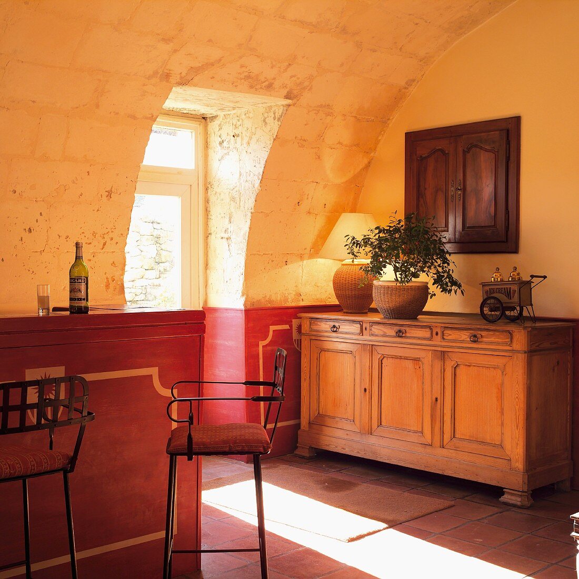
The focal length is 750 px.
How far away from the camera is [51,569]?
3016 millimetres

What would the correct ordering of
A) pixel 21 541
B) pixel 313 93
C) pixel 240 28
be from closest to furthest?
pixel 21 541 < pixel 240 28 < pixel 313 93

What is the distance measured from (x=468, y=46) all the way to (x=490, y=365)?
2353 millimetres

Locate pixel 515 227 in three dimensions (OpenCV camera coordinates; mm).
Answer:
(1533, -423, 5086)

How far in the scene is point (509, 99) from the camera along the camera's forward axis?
5.13 meters

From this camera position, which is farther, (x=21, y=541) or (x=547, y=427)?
(x=547, y=427)

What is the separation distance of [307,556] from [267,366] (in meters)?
2.15

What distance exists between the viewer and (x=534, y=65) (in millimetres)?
4984

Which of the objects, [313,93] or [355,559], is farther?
[313,93]

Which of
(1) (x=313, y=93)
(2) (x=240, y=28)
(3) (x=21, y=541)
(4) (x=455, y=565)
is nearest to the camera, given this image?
(3) (x=21, y=541)

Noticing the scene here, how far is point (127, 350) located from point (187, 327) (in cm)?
32

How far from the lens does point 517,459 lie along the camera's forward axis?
4.41 metres

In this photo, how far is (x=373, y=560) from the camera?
3.64m

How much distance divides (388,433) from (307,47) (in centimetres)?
260

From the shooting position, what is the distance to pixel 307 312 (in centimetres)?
591

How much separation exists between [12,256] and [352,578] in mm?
2528

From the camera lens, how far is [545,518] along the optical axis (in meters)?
4.22

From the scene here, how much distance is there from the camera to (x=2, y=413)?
8.41 ft

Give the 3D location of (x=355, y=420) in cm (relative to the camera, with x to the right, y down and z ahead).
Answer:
(46, 92, 530)

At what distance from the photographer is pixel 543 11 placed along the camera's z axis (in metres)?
4.92

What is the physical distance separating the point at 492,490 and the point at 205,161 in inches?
126

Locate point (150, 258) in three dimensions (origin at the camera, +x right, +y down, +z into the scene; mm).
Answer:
(-1042, -230, 5613)

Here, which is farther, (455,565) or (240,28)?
(240,28)
